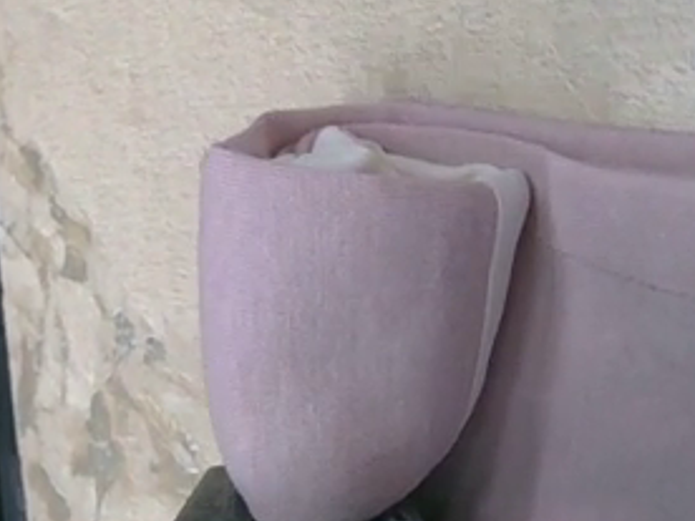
Tell me how far into the scene the surface at [522, 456] sits, measured from the camera. No need to be exact. Spell it out.
One hundred twenty-eight millimetres.
Is the surface at [625, 414] further back in the scene than the surface at [101, 451]? Answer yes or no.
No.
Between the surface at [310, 285] and the surface at [1, 255], how much farther out is the latter? No need to be exact. Spell it out.
One hundred millimetres.
